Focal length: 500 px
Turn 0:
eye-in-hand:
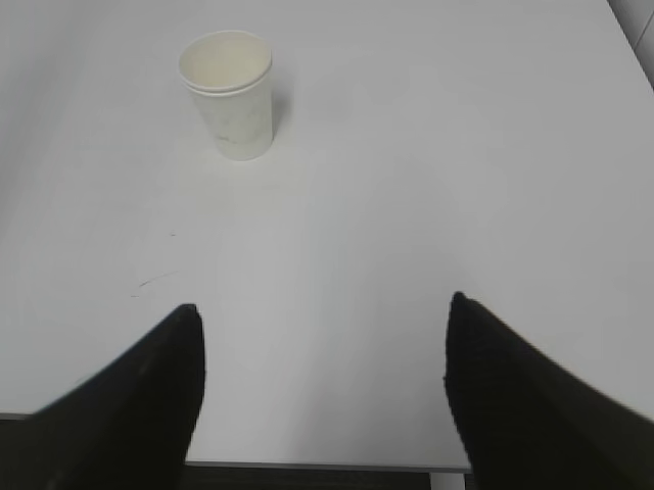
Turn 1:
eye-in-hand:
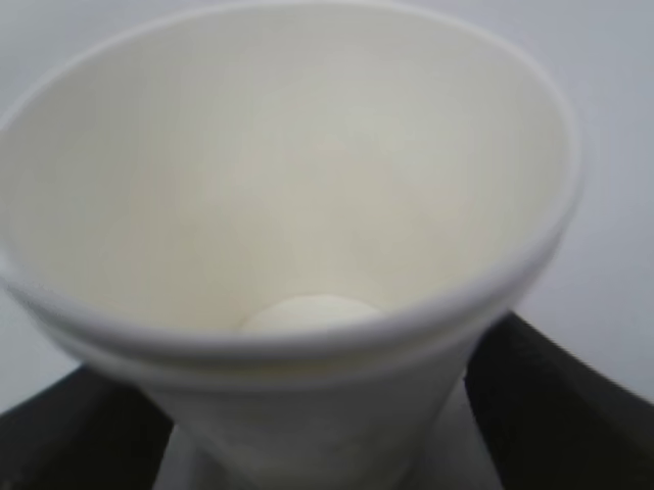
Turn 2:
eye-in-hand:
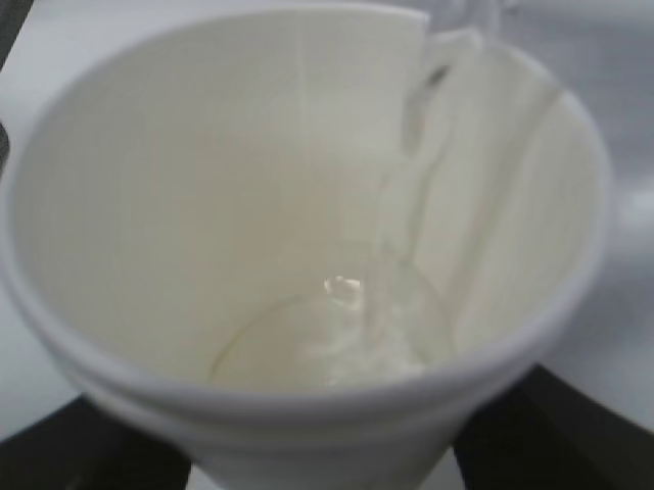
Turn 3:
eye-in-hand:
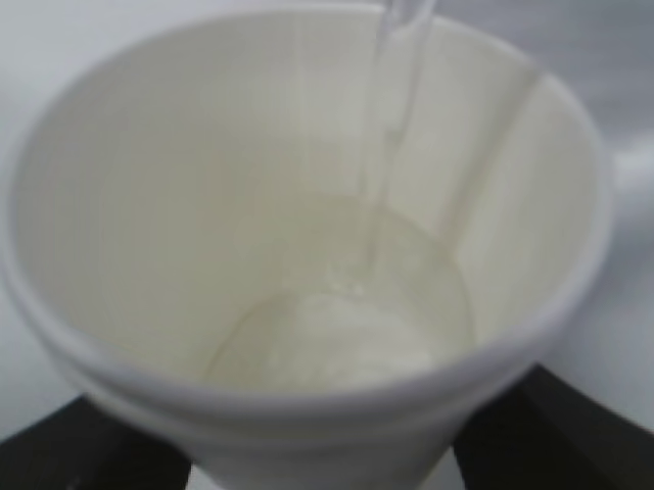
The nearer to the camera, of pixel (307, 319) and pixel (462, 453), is pixel (462, 453).
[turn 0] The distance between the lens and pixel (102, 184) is 0.42 m.
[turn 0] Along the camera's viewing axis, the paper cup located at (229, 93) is 0.37 m out.
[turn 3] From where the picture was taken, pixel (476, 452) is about 0.09 m away.
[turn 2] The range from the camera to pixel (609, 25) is 0.27 m.
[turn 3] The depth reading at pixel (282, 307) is 0.16 m.
